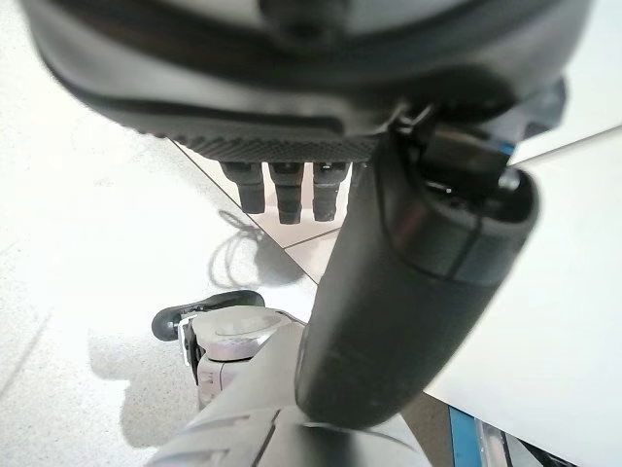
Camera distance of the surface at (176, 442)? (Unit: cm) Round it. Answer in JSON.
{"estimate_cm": 9}
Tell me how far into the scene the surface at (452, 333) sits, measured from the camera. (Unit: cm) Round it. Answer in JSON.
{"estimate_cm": 6}
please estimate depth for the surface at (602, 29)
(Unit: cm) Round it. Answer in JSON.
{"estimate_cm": 8}
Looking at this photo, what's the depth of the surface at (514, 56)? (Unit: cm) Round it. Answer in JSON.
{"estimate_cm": 5}
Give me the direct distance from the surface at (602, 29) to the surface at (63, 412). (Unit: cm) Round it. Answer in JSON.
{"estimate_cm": 74}
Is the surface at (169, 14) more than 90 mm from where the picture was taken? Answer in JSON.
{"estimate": false}
